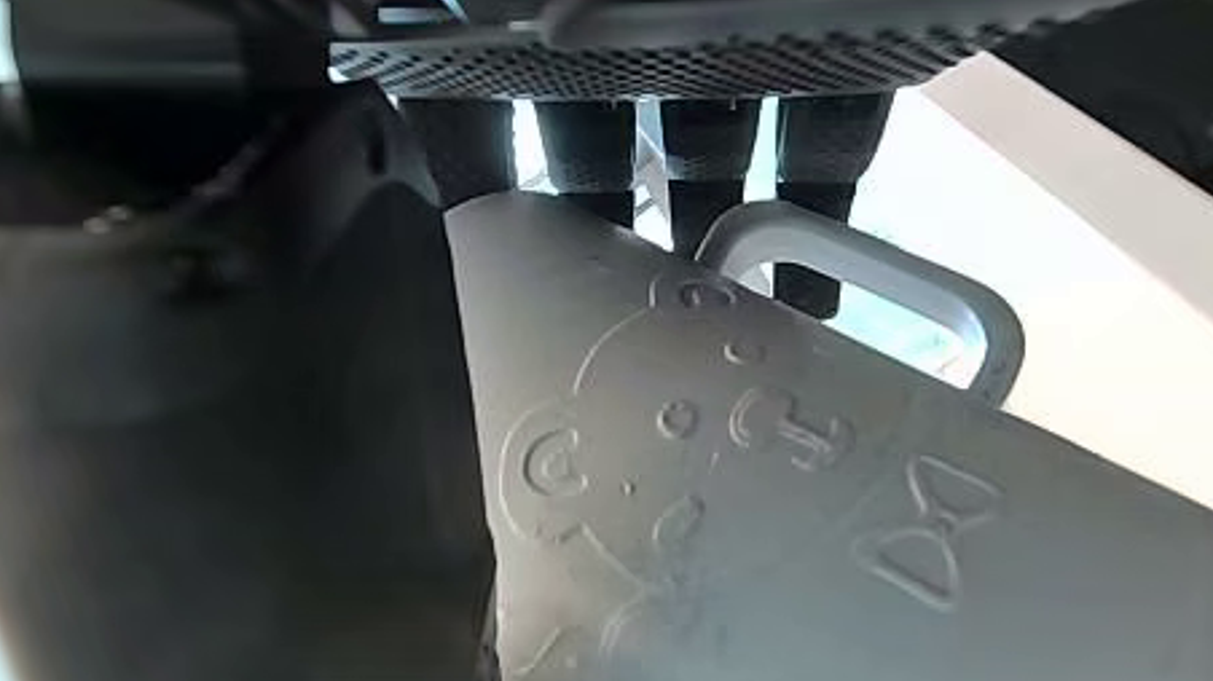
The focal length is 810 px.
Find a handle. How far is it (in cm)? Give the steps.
Position in the image: (758, 231)
Opposite edges: (726, 218), (1021, 360)
Span in pixels = √((1021 - 726)² + (360 - 218)²) = 327 px
Real span ≈ 5.2 cm
Distance = focal length · real span / span in pixels = 810 · 5.2 / 327 = 12.9 cm
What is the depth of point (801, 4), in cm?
5.4
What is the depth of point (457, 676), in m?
0.068
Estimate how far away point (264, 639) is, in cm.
5.5
